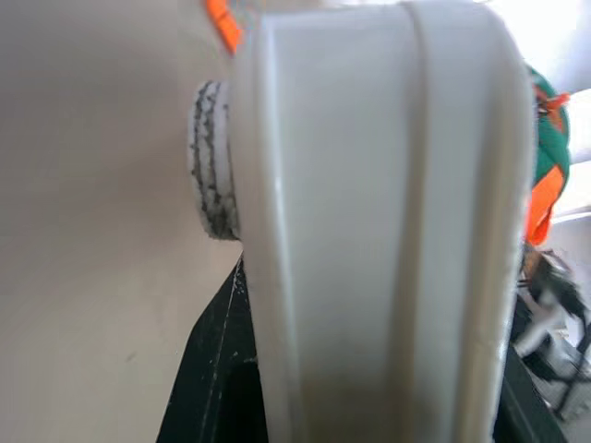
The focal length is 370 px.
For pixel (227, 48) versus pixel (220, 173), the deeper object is pixel (227, 48).
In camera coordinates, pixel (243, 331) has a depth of 61 millimeters.
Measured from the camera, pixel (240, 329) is 62 millimeters away.
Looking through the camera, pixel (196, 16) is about 253 millimeters away.
